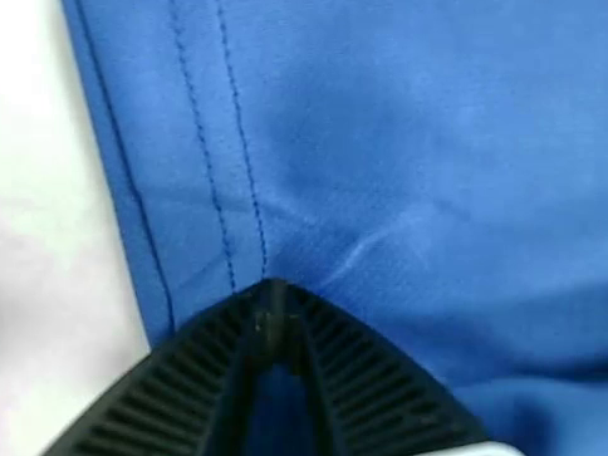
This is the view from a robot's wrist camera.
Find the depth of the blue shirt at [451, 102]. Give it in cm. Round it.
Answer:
11 cm
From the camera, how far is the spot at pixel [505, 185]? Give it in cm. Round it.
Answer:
11 cm
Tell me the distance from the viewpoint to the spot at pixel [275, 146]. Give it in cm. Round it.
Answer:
11 cm
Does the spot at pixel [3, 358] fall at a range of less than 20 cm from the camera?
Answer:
yes
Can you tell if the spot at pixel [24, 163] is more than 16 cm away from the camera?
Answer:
no
